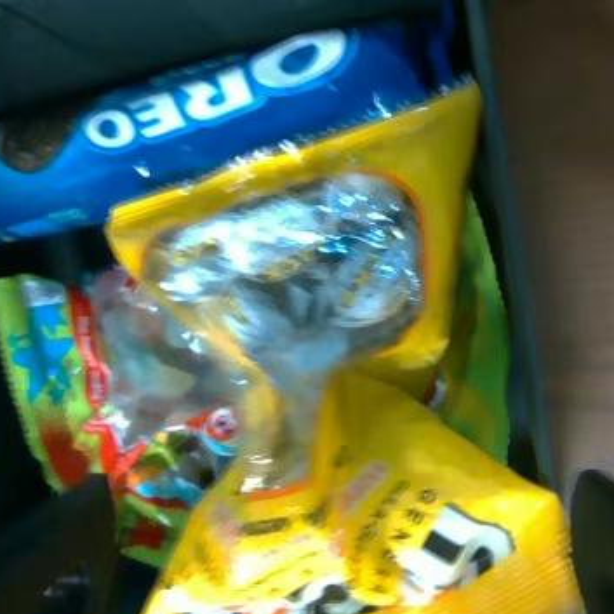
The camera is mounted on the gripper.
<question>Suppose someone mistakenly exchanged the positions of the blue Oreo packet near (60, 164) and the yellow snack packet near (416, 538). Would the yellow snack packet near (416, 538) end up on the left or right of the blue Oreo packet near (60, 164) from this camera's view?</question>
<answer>Left.</answer>
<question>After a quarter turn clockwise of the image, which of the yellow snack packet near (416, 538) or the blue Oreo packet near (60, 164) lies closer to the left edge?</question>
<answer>The yellow snack packet.</answer>
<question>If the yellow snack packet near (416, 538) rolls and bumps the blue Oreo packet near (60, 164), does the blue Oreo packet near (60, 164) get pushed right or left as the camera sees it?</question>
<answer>Left.</answer>
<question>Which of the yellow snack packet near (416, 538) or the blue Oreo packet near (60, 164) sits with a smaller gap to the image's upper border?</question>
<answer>The blue Oreo packet.</answer>
